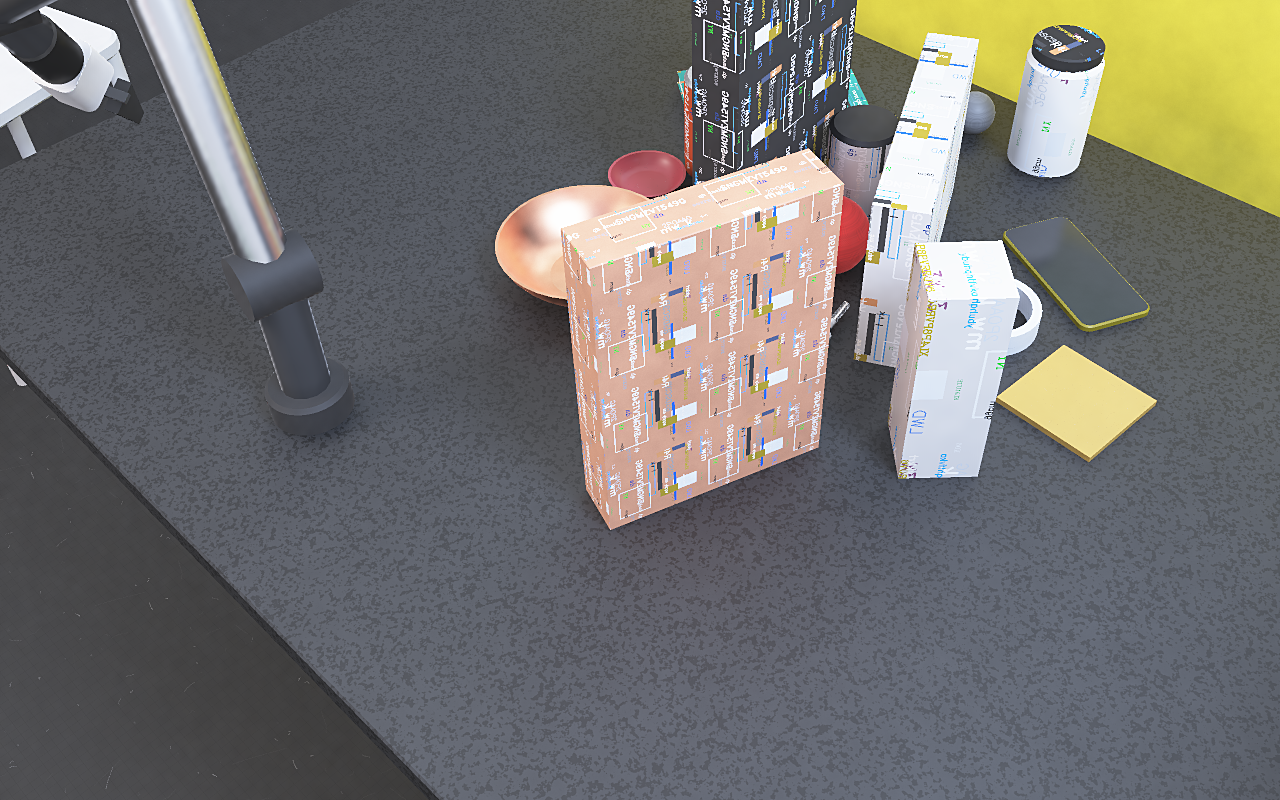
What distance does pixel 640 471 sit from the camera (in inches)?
41.87

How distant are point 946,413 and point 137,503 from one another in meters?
1.414

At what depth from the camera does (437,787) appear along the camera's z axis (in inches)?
36.99

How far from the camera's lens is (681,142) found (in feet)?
4.884

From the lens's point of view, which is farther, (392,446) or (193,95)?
(392,446)

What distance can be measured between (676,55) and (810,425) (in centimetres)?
67.6

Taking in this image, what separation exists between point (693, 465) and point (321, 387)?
351 millimetres

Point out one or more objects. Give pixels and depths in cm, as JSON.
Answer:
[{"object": "ball", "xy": [978, 113], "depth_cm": 144.5}, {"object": "box", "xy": [950, 357], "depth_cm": 102.1}]

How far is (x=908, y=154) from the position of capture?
3.760ft

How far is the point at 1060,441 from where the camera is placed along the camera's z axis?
114.8cm

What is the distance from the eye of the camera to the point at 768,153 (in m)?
1.286

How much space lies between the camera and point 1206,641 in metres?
1.003

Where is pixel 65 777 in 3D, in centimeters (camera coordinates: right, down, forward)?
(-75.3, 49.5, 169.4)

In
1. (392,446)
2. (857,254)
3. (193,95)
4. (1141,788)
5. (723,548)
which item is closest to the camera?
(1141,788)

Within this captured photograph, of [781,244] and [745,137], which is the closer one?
[781,244]

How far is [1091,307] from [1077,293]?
2.3cm

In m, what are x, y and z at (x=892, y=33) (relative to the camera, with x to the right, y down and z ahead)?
(0.346, -0.502, 1.770)

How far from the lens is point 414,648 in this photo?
102.3cm
